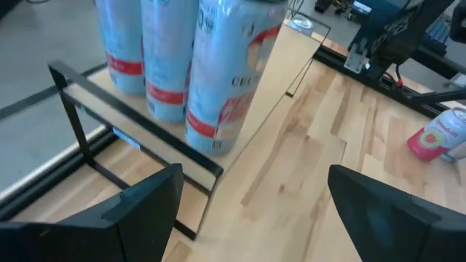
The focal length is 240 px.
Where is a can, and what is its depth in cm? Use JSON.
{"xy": [440, 137], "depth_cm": 49.3}
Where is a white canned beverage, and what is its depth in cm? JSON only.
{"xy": [169, 14], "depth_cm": 16.8}
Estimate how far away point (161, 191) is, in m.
0.082
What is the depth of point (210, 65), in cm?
16.4
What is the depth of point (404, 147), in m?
0.560
